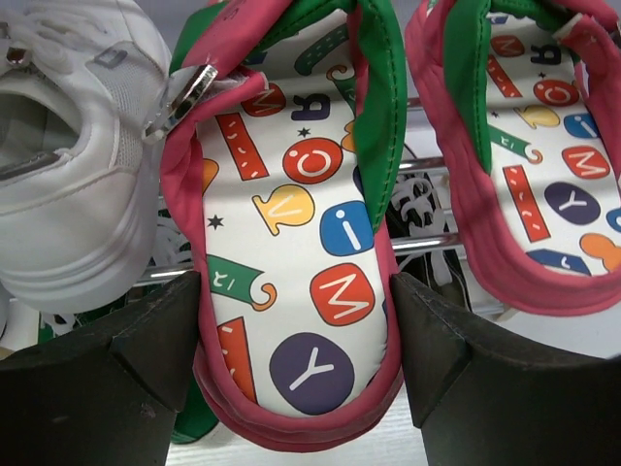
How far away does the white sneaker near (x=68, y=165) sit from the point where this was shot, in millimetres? 148
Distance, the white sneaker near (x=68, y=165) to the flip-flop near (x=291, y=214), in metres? 0.091
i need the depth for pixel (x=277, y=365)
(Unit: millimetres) 131
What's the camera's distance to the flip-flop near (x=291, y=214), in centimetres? 14.3
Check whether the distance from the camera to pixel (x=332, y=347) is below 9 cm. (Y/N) N
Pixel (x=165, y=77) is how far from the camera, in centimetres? 24.3
